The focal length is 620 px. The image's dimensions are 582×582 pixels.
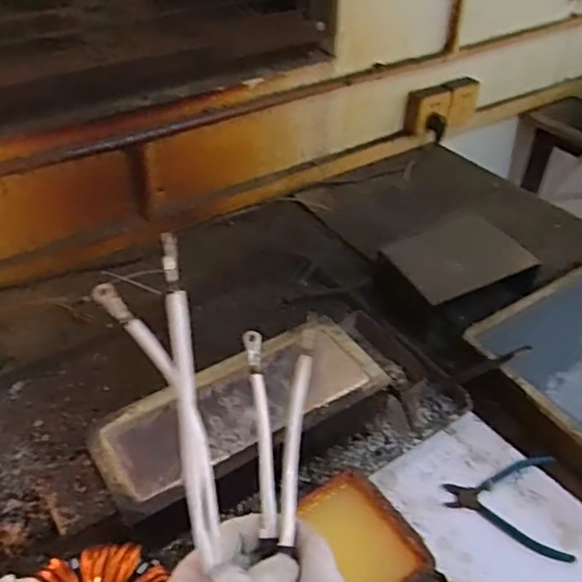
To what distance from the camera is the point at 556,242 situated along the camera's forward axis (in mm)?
1125

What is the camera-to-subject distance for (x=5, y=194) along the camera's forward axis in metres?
0.969

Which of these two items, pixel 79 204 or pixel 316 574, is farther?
pixel 79 204

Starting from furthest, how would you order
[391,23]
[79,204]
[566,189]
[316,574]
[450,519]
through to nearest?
[566,189]
[391,23]
[79,204]
[450,519]
[316,574]

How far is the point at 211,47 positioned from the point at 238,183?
0.267 metres

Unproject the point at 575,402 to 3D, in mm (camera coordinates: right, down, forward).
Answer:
(397, 155, 862)

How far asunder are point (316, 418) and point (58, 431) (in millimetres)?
340

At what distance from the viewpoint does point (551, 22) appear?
56.80 inches

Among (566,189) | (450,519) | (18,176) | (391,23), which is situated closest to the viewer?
(450,519)

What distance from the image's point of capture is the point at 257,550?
43.5cm

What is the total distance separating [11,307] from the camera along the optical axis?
3.203ft

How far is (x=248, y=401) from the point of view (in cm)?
73.1

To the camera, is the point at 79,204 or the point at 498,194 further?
the point at 498,194

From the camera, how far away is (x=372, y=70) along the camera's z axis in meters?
1.231

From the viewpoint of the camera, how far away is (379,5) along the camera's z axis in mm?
1161

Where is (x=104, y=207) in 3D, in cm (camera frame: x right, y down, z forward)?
(-32.7, -14.8, 108.8)

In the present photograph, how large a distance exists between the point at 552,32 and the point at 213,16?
0.905 metres

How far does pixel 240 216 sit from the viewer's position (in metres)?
1.155

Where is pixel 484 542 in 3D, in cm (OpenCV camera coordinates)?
(21.7, 28.2, 69.5)

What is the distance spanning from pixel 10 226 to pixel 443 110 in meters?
0.916

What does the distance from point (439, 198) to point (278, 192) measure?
0.329m

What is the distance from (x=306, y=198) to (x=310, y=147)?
0.344ft

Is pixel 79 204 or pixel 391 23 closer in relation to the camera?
pixel 79 204
